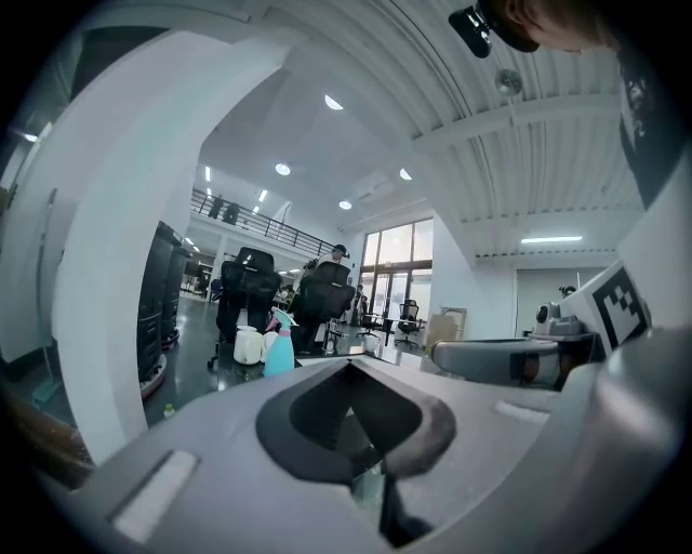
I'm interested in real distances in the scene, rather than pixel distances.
The Euclidean distance from point (292, 211) to point (387, 293) measures 17.1 feet.
Measured from the camera, the closer of point (292, 211) and point (328, 149) is point (328, 149).
From the lens, point (438, 329) is about 12.9 feet away.
Of point (475, 175) and point (493, 259), the one nearer the lens is point (475, 175).
The 3D distance between point (438, 329) and point (328, 149) comes to 19.3 feet.
